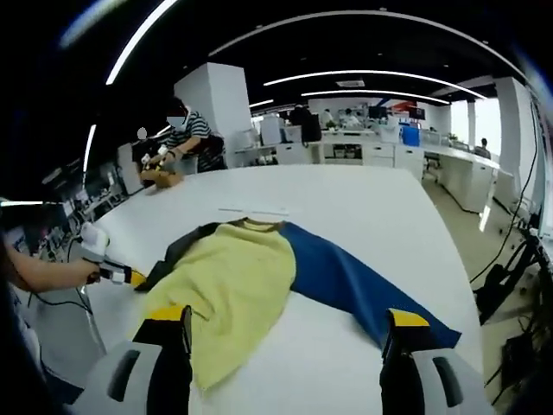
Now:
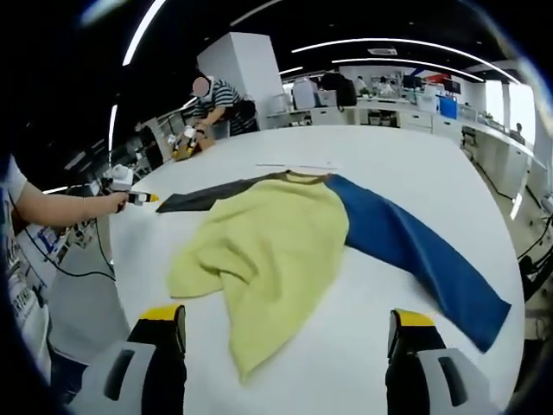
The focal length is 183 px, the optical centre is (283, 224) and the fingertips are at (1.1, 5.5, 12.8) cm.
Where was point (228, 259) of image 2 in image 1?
[191, 298]
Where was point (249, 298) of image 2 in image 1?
[207, 333]
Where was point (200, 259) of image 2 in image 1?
[169, 297]
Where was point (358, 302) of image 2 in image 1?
[300, 338]
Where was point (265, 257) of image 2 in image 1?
[221, 298]
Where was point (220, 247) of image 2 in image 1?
[185, 287]
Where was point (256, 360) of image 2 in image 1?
[212, 380]
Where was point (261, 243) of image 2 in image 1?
[218, 286]
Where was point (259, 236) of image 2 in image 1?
[217, 280]
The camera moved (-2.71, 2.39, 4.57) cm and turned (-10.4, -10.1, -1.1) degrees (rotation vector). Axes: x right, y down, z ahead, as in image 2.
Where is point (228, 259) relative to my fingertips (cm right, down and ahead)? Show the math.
Same point in image 1: (191, 298)
Lens distortion: too large to triangulate
Depth by eye ≈ 26.6 cm
Right of the camera ≈ -8.3 cm
Down from the camera ≈ 5.4 cm
Offset = (right, down, depth) − fingertips = (-8.3, 5.4, 26.6) − (1.1, 5.5, 12.8) = (-9.4, -0.1, 13.8) cm
Would closing now pinch that exact spot? no
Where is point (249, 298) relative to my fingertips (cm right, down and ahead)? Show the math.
Same point in image 1: (207, 333)
Lens distortion: too large to triangulate
Depth by eye ≈ 20.8 cm
Right of the camera ≈ -4.2 cm
Down from the camera ≈ 9.1 cm
Offset = (right, down, depth) − fingertips = (-4.2, 9.1, 20.8) − (1.1, 5.5, 12.8) = (-5.3, 3.6, 8.0) cm
Would closing now pinch that exact spot? no
